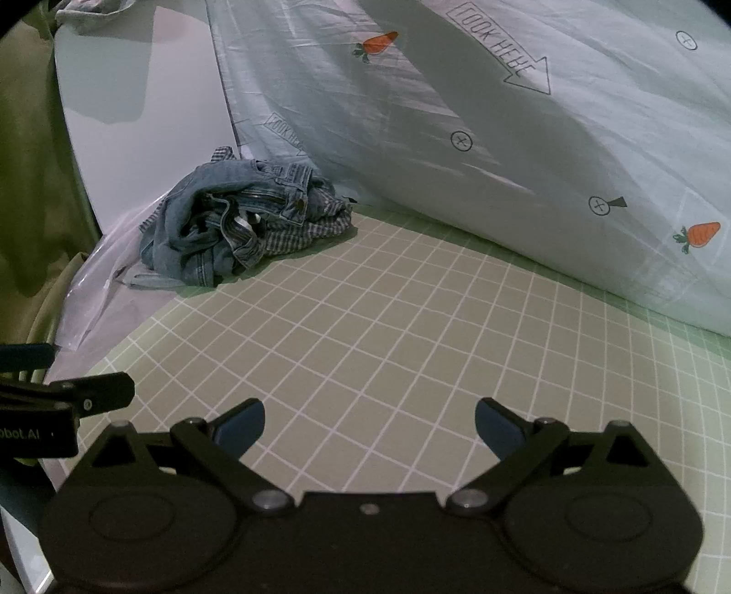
[request] Would the spot at pixel 416,511 be more than 100 millimetres from the camera in this shot? Return a boolean.
[reply] false
[request] Which one is more in the foreground, the spot at pixel 361,445 or the spot at pixel 171,72?
[reply] It's the spot at pixel 361,445.
[request] Tell me the distance from the viewpoint to the spot at pixel 268,407. [mm]
[reply] It's 319 millimetres away.
[request] Please compare the spot at pixel 430,237 and the spot at pixel 202,506 and say which is nearer to the camera.
[reply] I'd say the spot at pixel 202,506.
[request] Measure the straight-line distance from the spot at pixel 171,72 to the spot at pixel 416,511. [mm]
[reply] About 814 millimetres.
[request] How far does the spot at pixel 228,202 lie from the point of view of this shot (mm)?
[reply] Roughly 460 millimetres from the viewpoint.
